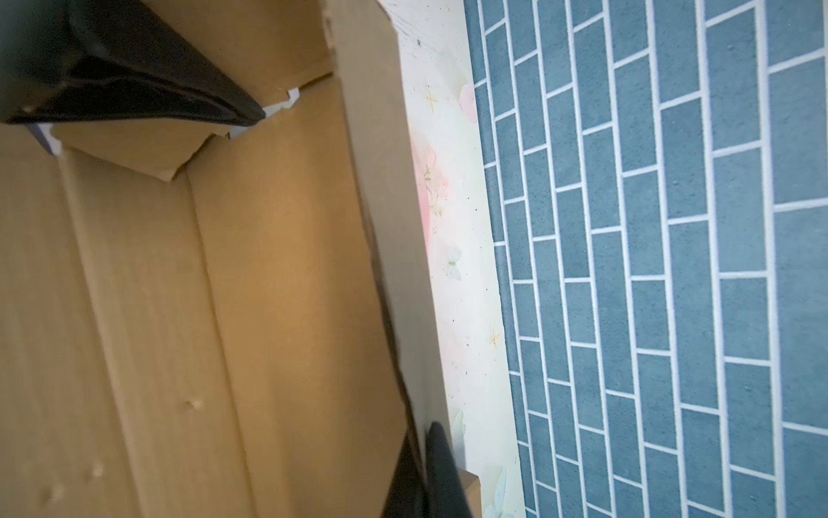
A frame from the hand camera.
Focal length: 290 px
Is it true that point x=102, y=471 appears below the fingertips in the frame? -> Yes.
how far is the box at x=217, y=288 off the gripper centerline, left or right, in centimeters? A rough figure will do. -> Something like 12 cm left.
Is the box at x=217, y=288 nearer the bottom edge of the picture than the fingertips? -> No.
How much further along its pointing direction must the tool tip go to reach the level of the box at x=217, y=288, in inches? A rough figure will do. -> I'd say 4 in.
